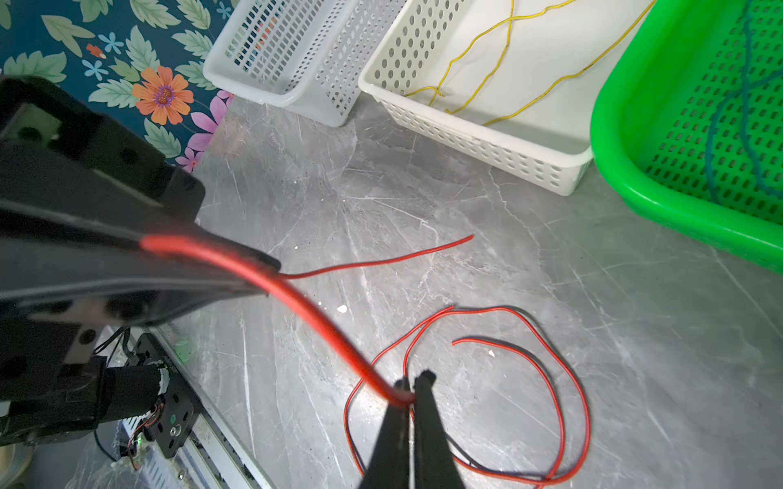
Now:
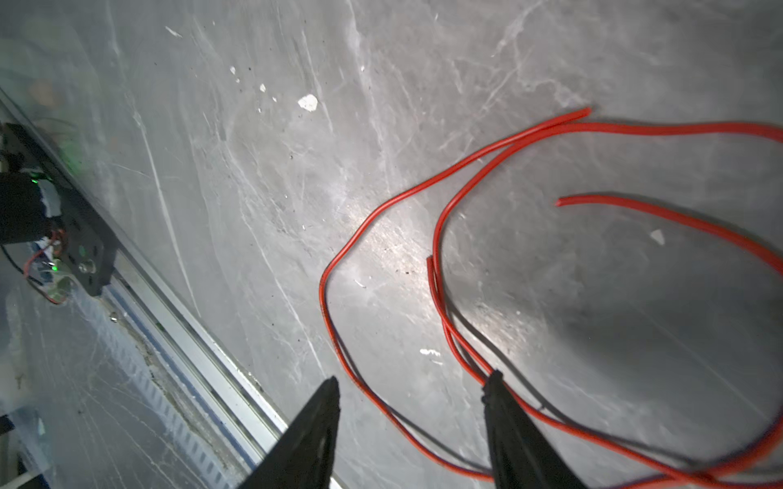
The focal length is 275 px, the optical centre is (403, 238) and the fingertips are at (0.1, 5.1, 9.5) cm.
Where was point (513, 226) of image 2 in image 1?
[437, 357]
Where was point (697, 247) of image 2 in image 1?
[505, 356]
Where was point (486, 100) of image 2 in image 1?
[418, 303]
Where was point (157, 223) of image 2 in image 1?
[238, 388]
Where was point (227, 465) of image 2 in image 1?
out of view
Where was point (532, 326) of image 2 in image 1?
[455, 410]
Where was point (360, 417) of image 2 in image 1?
out of view
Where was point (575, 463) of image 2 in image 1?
out of view
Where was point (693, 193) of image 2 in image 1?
[497, 333]
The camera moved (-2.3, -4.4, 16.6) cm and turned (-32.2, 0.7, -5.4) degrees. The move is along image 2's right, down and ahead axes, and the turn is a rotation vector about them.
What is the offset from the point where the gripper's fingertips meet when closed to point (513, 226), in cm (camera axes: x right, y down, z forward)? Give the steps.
In image 1: (437, 357)
Lens distortion: small
With the camera's turn undone = (437, 357) rotated by (32.2, -0.7, 5.4) degrees = (428, 198)
Parallax in x = 428 − 513 = -85 px
Pixels from centre = 428 − 403 = 25 px
Depth = (focal length × move right − pixels from centre × move ahead) / parallax = (275 × (-2.3) − 25 × 16.6) / (-85) = (-632.5 − 415) / (-85) = -1047.5 / (-85) = 12.3 cm
Right of the camera = (x − centre x) × depth / focal length = (513 − 403) × 12.3 / 275 = 4.9 cm
Down from the camera = (y − centre y) × depth / focal length = (226 − 238) × 12.3 / 275 = -0.5 cm
From the fingertips = (right, down, depth) − fingertips = (4.9, -0.5, 12.3) − (0.1, 5.1, 9.5) = (4.8, -5.6, 2.8) cm
Would closing now pinch that exact spot? no
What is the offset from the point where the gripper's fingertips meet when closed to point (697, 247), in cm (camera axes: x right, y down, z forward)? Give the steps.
In image 1: (505, 356)
Lens distortion: small
With the camera's turn undone = (505, 356) rotated by (32.2, -0.7, 5.4) degrees = (490, 203)
Parallax in x = 490 − 697 = -207 px
Pixels from centre = 490 − 403 = 87 px
Depth = (focal length × move right − pixels from centre × move ahead) / parallax = (275 × (-2.3) − 87 × 16.6) / (-207) = (-632.5 − 1444.2) / (-207) = -2076.7 / (-207) = 10.0 cm
Right of the camera = (x − centre x) × depth / focal length = (697 − 403) × 10.0 / 275 = 10.7 cm
Down from the camera = (y − centre y) × depth / focal length = (247 − 238) × 10.0 / 275 = 0.3 cm
From the fingertips = (right, down, depth) − fingertips = (10.7, 0.3, 10.0) − (0.1, 5.1, 9.5) = (10.6, -4.8, 0.5) cm
Would closing now pinch that exact spot? no
